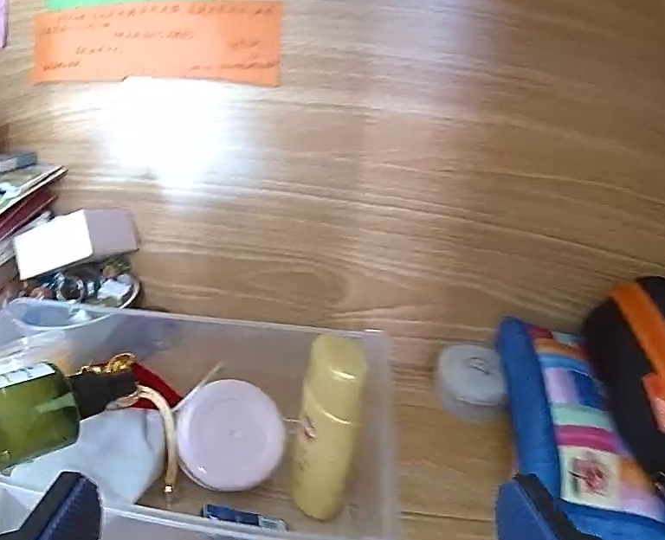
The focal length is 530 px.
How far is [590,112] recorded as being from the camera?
0.34 meters

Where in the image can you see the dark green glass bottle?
(16, 414)

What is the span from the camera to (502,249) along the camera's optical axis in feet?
1.27

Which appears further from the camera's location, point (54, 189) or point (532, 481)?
point (54, 189)

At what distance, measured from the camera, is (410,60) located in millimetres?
344

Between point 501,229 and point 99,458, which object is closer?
point 99,458

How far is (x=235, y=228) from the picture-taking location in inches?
16.05

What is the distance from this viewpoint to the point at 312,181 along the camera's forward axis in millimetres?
388

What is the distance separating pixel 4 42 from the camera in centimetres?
36.0

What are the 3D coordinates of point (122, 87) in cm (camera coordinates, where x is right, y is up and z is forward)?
(-15.7, 14.4, 37.2)

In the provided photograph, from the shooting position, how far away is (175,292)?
43.1cm

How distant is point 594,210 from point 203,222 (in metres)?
0.30

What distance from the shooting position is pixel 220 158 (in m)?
0.39

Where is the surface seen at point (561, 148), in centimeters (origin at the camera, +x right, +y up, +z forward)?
(16.3, 9.0, 35.1)

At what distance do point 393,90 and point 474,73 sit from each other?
57 mm

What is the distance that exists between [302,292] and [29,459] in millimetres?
260

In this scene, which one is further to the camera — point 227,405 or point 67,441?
point 227,405

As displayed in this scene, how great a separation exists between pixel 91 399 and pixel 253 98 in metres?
0.24
